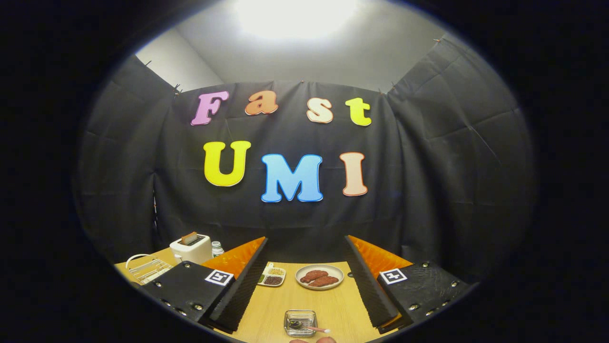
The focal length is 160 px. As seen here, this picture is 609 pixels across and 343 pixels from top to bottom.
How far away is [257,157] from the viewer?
84.6 cm

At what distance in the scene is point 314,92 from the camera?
95.2 cm

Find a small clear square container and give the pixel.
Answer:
(300, 323)

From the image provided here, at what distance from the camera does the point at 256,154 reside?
847 millimetres

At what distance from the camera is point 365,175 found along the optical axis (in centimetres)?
90.9

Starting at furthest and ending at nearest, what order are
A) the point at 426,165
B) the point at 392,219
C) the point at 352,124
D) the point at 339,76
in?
the point at 339,76, the point at 352,124, the point at 392,219, the point at 426,165

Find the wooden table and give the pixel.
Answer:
[333, 309]

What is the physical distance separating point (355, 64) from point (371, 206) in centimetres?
197.5

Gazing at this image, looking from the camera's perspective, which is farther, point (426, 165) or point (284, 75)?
point (284, 75)

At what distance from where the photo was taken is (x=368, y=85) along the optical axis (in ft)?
5.58

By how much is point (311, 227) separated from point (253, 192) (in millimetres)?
399

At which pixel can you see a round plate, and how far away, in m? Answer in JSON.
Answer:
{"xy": [320, 267], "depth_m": 0.605}

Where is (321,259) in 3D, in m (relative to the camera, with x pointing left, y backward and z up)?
(-0.079, -0.825, -0.572)

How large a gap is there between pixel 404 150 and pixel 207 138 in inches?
50.19

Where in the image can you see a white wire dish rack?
(146, 269)

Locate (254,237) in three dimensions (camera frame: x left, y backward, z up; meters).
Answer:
(0.307, -0.789, -0.385)

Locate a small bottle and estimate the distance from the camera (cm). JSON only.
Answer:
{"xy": [218, 248], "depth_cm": 45.3}

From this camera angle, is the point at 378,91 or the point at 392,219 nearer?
the point at 392,219

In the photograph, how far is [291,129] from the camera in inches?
35.13

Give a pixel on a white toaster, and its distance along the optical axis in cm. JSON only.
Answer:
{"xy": [191, 248], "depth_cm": 40.5}

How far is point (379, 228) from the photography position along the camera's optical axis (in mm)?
868

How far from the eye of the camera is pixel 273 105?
0.89 m

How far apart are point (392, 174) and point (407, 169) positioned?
115mm
